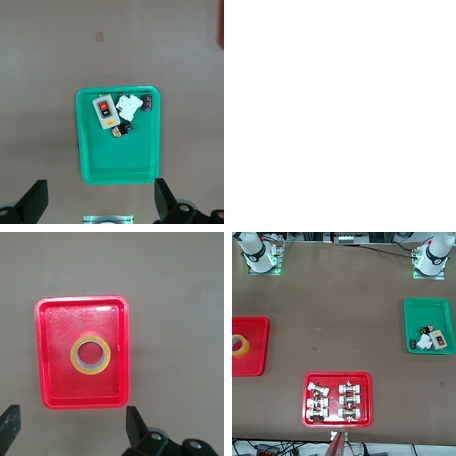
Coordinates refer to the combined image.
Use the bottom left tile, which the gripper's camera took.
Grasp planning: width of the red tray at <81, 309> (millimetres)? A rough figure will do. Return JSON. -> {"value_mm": 266}
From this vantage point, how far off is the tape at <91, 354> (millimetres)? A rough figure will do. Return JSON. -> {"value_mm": 554}
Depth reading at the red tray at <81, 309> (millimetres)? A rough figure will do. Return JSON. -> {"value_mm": 536}
